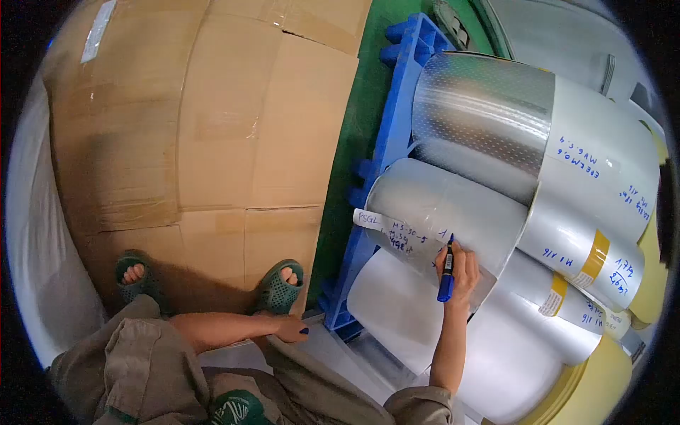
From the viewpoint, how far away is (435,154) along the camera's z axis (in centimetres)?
52.1

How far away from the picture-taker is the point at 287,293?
46.0 centimetres

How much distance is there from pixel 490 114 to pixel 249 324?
0.62m

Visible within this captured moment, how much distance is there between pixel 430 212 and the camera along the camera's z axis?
1.374 ft

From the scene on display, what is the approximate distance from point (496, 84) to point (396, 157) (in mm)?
327

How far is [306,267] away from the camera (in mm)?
521

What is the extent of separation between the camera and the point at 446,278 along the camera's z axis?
0.31 metres

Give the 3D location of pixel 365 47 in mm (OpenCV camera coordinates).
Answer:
(70, -489, 500)

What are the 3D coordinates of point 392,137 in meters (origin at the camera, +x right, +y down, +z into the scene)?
(0.129, -0.194, 0.516)

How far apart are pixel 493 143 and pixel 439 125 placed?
14.6 centimetres

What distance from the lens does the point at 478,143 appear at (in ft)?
1.30

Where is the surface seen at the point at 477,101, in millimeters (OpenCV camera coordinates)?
(297, -247, 360)

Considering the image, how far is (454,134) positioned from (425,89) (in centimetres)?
14.2

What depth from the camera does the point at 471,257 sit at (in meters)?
0.31

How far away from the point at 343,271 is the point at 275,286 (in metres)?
0.26

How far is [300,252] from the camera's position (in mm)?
484

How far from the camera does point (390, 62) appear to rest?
1.757 ft
